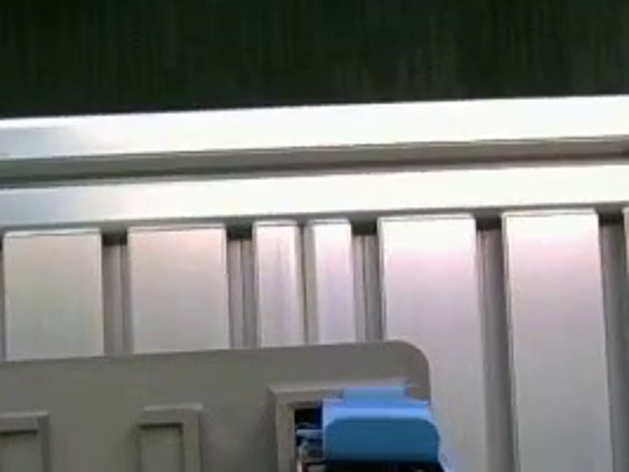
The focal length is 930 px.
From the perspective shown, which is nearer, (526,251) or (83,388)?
(83,388)

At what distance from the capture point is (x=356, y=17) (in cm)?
116.5

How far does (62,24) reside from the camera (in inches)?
45.54

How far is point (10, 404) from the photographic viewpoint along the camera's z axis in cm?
27.4

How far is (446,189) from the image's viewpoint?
0.983 feet

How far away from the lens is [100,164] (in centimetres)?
29.8

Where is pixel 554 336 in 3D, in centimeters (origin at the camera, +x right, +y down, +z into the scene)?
(7.6, 3.2, 29.3)

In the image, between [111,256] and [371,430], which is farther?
[111,256]

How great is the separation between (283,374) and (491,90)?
92.6 centimetres

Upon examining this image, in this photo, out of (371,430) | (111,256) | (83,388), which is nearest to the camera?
(371,430)

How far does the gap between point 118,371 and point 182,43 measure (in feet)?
3.026

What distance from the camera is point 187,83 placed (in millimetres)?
1146

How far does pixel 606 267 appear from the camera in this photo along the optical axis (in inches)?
11.79

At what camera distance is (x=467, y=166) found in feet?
0.994

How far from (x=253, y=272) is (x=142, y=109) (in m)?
0.880

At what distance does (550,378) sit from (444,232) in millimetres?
57

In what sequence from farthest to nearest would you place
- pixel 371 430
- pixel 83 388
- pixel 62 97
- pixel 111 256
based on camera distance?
pixel 62 97, pixel 111 256, pixel 83 388, pixel 371 430

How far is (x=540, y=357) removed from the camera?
0.292 metres

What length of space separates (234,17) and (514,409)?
942mm

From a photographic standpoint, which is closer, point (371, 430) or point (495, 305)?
point (371, 430)

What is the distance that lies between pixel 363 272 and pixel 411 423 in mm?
160

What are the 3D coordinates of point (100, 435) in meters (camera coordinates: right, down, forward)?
(-0.064, 0.059, 0.273)

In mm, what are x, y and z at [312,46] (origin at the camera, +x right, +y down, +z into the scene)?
(-3, -224, 1157)
